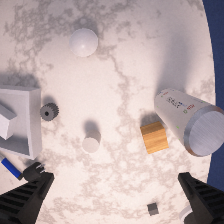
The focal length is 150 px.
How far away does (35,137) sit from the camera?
24.9 centimetres

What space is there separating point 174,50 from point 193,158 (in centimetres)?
21.5

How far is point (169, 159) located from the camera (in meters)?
0.279

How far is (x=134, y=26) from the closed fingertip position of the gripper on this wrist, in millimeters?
220

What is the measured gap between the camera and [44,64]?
241 millimetres

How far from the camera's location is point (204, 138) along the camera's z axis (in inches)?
4.81

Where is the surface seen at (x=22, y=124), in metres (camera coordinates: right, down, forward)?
(-0.176, 0.026, 0.270)

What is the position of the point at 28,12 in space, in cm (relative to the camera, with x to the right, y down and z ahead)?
(-15.6, -18.3, 21.4)

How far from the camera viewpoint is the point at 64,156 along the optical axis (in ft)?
0.940

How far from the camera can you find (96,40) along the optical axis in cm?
20.2

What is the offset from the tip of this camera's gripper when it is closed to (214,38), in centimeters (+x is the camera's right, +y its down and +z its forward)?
(75.8, -61.0, 76.3)

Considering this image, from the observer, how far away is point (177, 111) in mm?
151

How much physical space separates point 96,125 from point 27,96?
0.414 ft

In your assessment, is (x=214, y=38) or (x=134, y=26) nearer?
(x=134, y=26)

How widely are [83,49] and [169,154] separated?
23.9cm

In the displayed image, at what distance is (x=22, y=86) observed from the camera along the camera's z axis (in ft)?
0.827

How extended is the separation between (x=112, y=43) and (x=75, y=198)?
0.339 metres

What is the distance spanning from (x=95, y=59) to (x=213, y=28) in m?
1.143

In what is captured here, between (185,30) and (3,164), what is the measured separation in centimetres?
46.4

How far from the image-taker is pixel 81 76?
245 millimetres

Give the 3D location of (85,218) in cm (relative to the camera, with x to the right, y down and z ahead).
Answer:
(-7.3, 28.4, 34.0)
